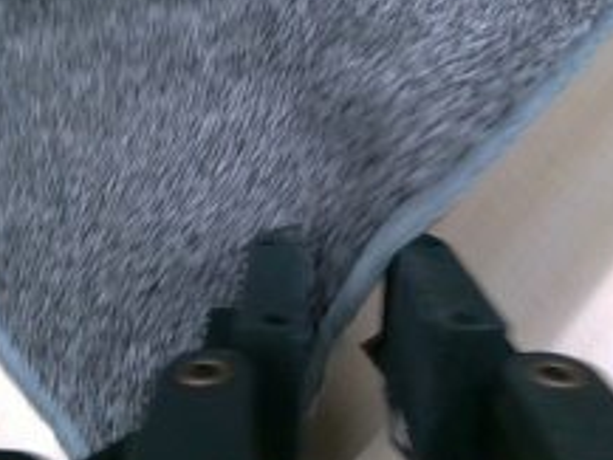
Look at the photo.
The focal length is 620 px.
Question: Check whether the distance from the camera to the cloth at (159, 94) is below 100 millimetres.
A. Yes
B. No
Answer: B

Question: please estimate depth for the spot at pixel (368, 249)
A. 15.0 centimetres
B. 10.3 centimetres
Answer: B

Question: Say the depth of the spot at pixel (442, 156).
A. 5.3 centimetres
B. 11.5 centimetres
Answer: B

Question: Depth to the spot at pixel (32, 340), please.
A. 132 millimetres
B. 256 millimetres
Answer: A

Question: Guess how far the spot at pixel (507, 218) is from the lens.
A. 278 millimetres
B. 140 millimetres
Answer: B

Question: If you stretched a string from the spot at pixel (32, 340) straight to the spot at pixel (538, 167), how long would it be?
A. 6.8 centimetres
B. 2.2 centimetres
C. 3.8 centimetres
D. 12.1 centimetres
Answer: D

